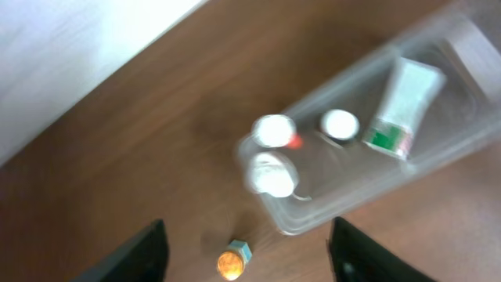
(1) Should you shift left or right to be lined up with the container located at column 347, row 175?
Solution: Right
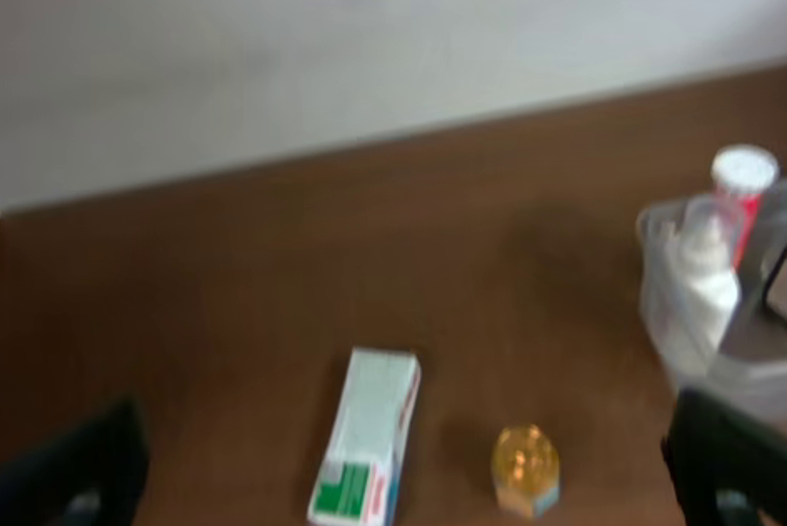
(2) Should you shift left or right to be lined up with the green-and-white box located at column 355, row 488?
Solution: Left
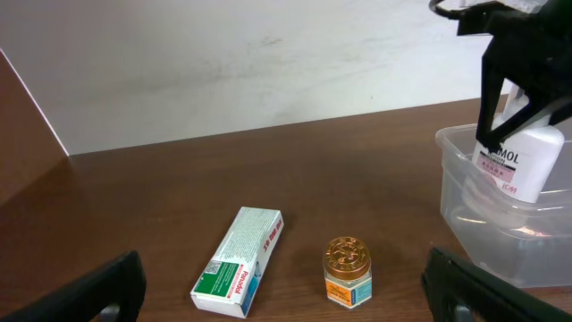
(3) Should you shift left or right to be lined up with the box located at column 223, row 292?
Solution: Left
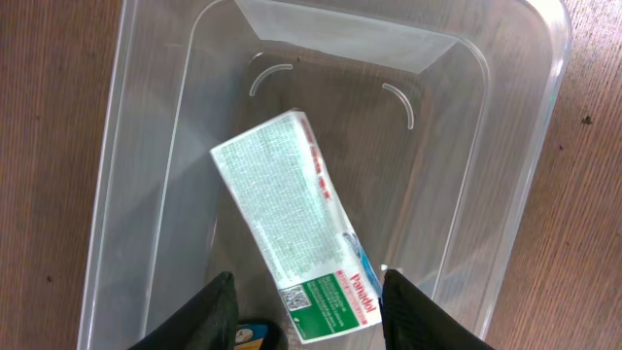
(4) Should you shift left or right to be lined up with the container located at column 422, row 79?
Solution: Right
